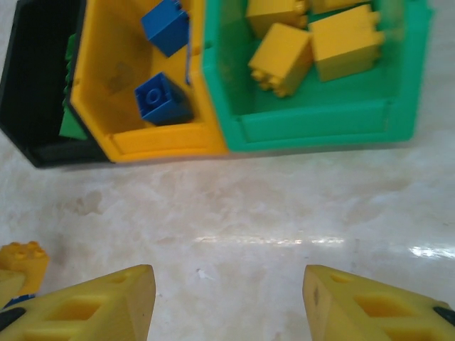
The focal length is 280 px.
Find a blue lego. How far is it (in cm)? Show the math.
Pixel: (166, 23)
Edges: (150, 40), (186, 13)
Size in pixels = sqrt((186 - 150)^2 + (40 - 13)^2) = 45 px
Actual size ≈ 4.3 cm
Distance from the camera = focal length * actual size / size in pixels = 280 * 4.3 / 45 = 26.8 cm
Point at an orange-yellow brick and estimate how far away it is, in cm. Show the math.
Pixel: (27, 258)
Edges: (24, 245), (26, 294)
Size in pixels = sqrt((26 - 24)^2 + (294 - 245)^2) = 49 px
Actual size ≈ 4.7 cm
Distance from the camera = focal length * actual size / size in pixels = 280 * 4.7 / 49 = 26.9 cm
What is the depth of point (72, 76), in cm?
23.4
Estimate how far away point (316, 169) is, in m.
0.21
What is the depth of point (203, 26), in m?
0.18
